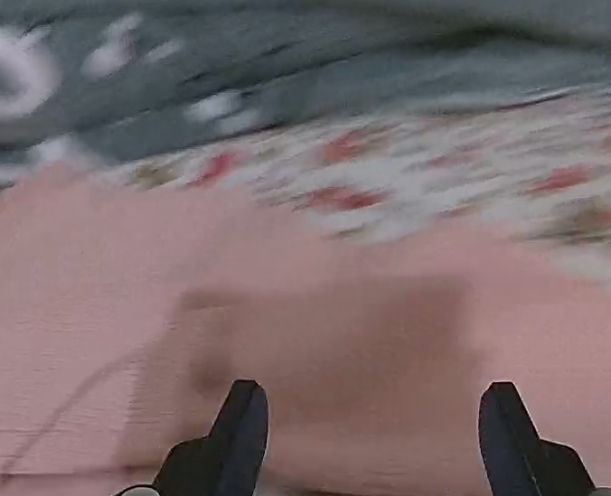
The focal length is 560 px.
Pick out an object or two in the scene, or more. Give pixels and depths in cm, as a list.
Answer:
- sweater (0, 362): 23.0 cm

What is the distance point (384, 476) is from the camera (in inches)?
6.05

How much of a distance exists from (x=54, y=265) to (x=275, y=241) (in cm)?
12.6

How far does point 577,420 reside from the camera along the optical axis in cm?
16.1

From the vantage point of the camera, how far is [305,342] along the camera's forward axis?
196mm

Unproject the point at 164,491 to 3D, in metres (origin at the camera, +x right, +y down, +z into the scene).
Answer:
(-0.024, 0.039, 0.082)

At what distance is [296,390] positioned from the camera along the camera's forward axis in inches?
7.18

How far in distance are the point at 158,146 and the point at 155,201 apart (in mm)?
53

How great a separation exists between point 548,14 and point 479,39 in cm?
5.0

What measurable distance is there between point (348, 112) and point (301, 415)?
0.221m

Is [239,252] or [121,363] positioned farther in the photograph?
[239,252]

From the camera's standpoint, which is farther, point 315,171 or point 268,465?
point 315,171

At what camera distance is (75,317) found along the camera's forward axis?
0.250 meters

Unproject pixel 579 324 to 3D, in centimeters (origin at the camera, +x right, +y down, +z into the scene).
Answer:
(10.4, 2.9, 19.3)

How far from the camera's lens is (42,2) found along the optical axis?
13.44 inches

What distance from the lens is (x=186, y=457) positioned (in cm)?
9.0

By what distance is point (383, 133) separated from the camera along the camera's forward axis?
323 millimetres

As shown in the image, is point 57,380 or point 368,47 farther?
point 368,47
